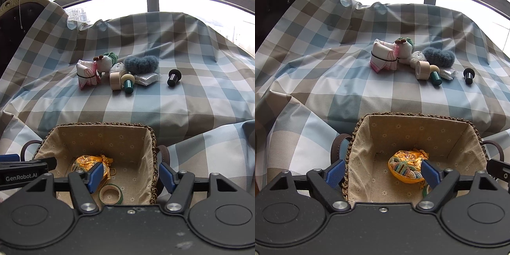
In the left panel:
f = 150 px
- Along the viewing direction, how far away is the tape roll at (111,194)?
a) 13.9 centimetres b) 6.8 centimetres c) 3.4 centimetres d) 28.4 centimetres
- d
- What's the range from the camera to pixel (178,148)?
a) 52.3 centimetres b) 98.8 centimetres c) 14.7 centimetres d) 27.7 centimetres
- d
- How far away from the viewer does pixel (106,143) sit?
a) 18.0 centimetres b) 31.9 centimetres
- b
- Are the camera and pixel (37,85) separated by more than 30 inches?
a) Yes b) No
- b
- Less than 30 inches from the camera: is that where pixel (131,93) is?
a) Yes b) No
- a
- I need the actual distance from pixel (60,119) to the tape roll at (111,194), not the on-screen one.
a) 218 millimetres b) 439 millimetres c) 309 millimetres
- a
